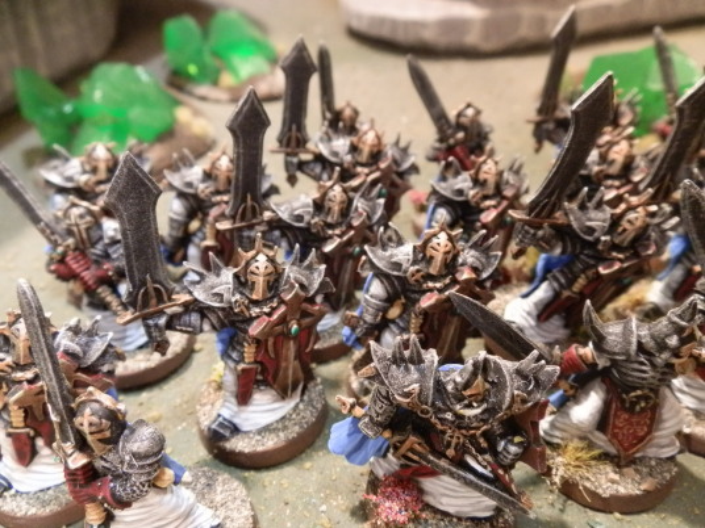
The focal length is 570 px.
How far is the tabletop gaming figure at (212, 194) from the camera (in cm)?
16.1
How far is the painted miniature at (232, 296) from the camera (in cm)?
11.3
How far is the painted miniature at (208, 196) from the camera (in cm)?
16.1
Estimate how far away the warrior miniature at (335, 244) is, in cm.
14.0
